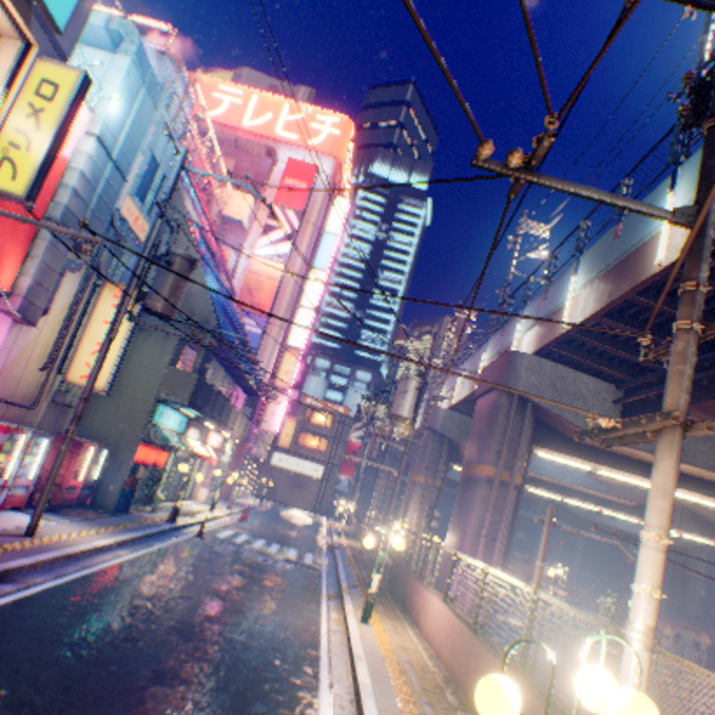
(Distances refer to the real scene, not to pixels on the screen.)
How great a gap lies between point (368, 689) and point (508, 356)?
1350 centimetres

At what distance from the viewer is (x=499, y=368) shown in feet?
66.8

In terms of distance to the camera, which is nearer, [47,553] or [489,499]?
[47,553]

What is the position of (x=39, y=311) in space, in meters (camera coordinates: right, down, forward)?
(-7.94, -1.14, 13.82)

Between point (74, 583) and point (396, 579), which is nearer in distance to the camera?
point (74, 583)

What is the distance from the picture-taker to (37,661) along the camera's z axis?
6839 millimetres

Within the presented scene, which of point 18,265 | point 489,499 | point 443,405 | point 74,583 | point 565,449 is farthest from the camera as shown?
point 443,405

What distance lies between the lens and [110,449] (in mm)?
19476

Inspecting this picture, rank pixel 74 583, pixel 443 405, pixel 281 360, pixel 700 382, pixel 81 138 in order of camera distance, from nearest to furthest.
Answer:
pixel 74 583, pixel 81 138, pixel 700 382, pixel 443 405, pixel 281 360

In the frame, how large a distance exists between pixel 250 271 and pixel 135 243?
25.2 m

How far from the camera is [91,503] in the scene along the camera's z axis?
63.0 ft

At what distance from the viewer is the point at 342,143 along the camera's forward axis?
155 ft

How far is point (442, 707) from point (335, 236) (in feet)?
135

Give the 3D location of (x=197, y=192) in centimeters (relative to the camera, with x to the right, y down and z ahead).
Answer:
(-921, -945, 3204)

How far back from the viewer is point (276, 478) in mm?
65099

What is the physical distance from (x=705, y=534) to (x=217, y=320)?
31.8 m

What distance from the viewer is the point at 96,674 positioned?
22.9 feet

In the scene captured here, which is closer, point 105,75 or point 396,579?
point 105,75

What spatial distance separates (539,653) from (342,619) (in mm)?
7252

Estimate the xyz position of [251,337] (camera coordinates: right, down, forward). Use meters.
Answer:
(-7.98, -1.48, 41.89)

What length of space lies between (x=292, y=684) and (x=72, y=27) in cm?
1187

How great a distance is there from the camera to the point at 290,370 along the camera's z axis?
44161 millimetres

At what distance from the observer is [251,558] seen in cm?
1928
